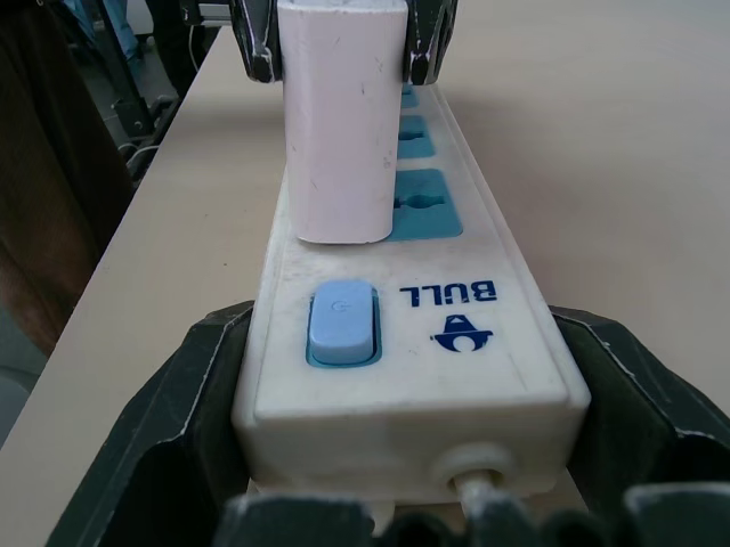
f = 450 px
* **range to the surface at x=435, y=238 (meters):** 0.099
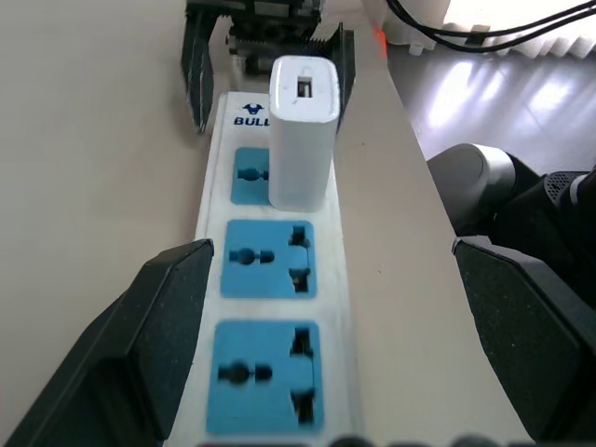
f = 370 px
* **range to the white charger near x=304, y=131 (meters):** 0.127
